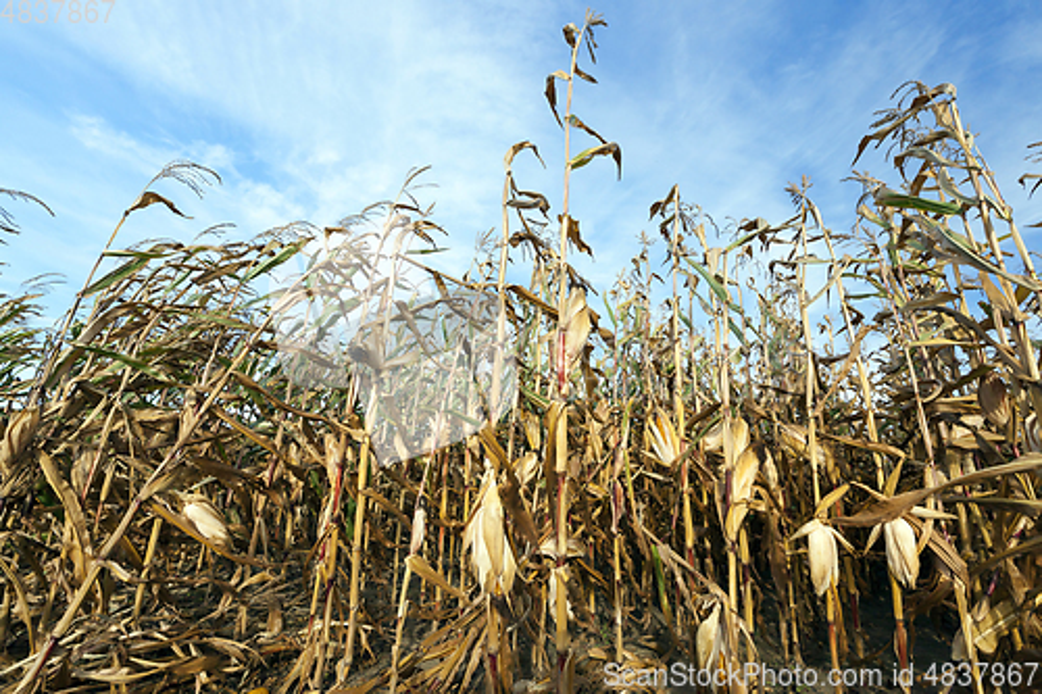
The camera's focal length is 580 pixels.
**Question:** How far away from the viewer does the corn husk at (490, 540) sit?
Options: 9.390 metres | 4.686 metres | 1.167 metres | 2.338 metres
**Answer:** 1.167 metres

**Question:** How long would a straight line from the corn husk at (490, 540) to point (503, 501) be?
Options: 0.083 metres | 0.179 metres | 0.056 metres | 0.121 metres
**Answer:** 0.083 metres

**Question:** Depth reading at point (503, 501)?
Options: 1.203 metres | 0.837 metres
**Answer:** 1.203 metres

